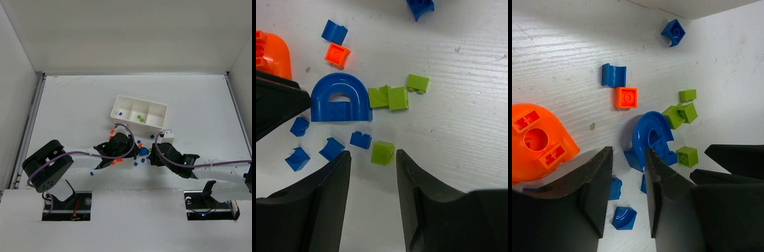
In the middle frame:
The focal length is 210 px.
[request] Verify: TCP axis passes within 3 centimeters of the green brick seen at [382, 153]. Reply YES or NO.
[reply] YES
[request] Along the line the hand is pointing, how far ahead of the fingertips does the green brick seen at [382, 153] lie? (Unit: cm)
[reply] Around 0.7 centimeters forward.
